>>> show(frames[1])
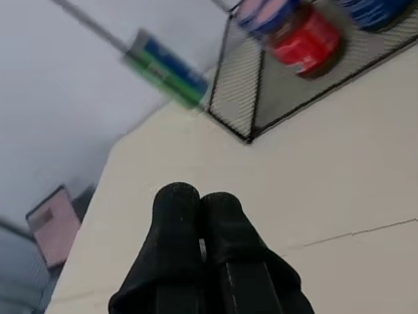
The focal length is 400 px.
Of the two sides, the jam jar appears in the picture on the right.
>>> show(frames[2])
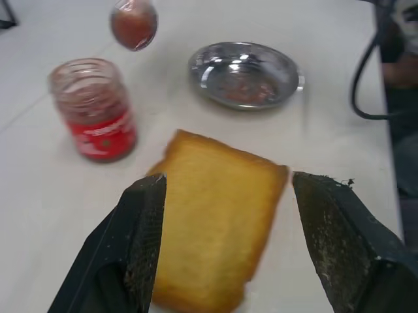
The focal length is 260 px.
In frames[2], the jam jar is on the left.
